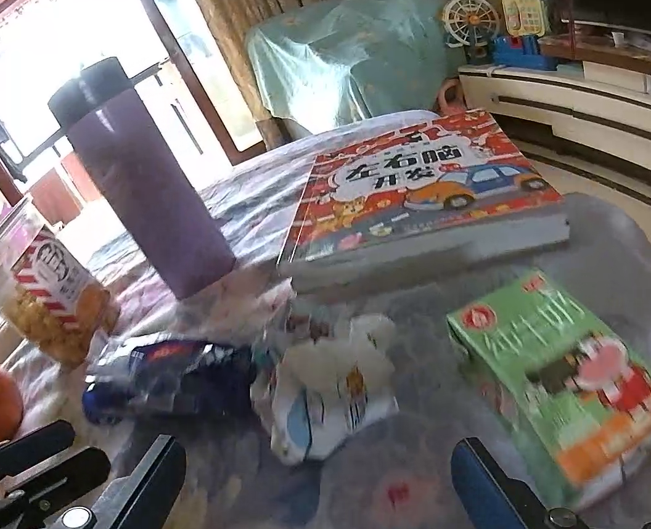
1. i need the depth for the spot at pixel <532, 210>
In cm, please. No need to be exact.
15 centimetres
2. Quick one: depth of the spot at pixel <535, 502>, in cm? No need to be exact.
7 centimetres
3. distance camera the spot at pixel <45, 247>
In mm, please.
241 millimetres
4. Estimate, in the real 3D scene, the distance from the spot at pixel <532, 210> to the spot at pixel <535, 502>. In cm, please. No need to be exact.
13 centimetres
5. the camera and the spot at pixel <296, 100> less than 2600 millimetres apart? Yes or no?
Yes
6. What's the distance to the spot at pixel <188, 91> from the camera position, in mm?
1862 millimetres
